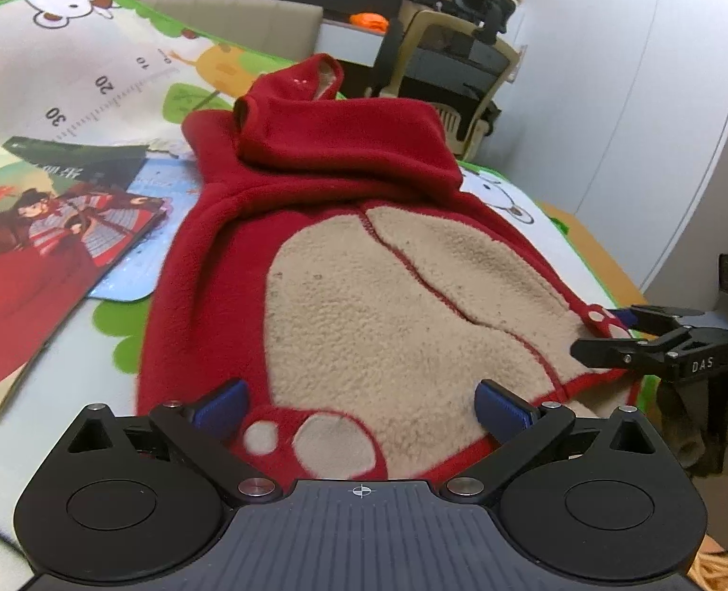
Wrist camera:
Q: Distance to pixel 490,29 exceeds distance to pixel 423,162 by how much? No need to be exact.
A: 53 cm
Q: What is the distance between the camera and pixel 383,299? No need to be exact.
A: 20 cm
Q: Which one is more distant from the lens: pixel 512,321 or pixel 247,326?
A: pixel 512,321
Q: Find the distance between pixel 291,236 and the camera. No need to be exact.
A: 24 cm
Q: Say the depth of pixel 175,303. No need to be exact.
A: 14 cm
